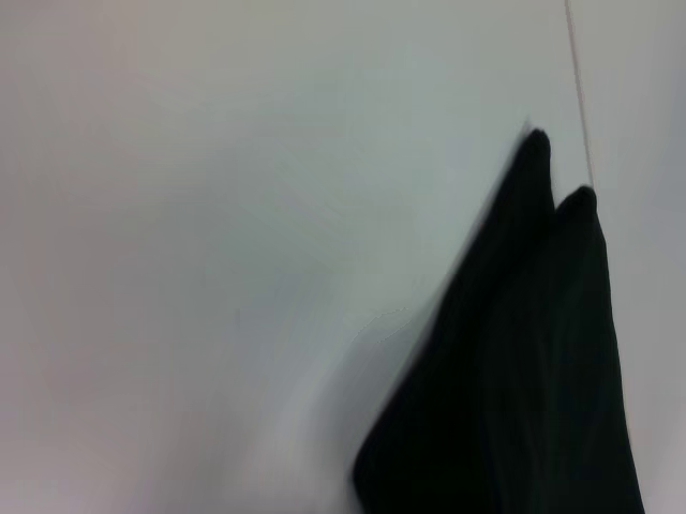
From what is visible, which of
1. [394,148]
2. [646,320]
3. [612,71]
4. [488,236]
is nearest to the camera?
[394,148]

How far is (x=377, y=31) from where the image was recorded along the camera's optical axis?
0.652ft

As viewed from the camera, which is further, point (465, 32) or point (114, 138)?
point (465, 32)

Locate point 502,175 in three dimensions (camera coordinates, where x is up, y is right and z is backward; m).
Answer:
(0.037, 0.071, -0.282)

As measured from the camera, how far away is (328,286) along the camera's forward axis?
190 mm

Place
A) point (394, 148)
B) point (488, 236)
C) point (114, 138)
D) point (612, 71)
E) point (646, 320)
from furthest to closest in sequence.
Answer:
point (646, 320), point (612, 71), point (488, 236), point (394, 148), point (114, 138)

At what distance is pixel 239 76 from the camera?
15.5 centimetres

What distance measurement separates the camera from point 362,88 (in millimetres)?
194

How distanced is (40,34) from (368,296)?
118 mm

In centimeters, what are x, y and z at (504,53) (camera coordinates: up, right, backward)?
(8.6, 7.0, -27.3)

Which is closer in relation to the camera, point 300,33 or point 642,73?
point 300,33

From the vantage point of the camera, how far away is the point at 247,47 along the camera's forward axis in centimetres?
15.5

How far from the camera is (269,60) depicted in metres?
0.162

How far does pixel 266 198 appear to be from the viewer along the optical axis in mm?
168

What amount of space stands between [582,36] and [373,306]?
0.743ft

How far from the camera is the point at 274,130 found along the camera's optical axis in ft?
0.546

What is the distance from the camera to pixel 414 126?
0.721 feet

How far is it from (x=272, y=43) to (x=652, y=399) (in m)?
0.517

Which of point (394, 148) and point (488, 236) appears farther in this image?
point (488, 236)

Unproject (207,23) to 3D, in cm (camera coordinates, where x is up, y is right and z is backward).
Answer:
(5.3, -2.9, -14.7)

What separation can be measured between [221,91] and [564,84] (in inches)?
9.40

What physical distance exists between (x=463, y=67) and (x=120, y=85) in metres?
0.146
